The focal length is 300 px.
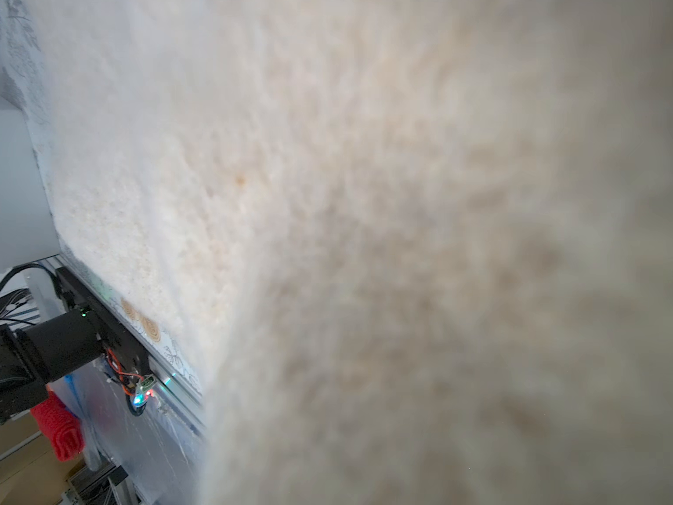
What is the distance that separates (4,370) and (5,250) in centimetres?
14.4

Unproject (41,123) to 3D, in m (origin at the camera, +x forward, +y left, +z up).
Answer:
(0.290, 0.292, 0.119)

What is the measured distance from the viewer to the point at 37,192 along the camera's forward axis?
342mm

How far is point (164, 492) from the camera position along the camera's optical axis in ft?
1.650

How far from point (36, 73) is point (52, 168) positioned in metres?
0.091

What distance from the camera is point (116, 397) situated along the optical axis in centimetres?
46.4

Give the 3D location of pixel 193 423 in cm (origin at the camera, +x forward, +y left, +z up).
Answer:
(31.3, 15.2, -16.9)

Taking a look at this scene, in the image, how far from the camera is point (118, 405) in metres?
0.470

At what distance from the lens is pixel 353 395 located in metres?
0.067

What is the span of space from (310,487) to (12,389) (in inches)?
15.27

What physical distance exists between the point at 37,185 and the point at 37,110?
3.85 inches

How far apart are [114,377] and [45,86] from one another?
14.08 inches

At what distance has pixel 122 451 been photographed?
0.587m

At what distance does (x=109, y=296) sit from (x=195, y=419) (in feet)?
0.551

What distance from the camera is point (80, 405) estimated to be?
648mm

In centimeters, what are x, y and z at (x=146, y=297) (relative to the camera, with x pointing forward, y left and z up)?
(24.5, 15.9, -3.5)

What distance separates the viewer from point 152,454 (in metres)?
0.453

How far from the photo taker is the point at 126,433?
51.3 cm
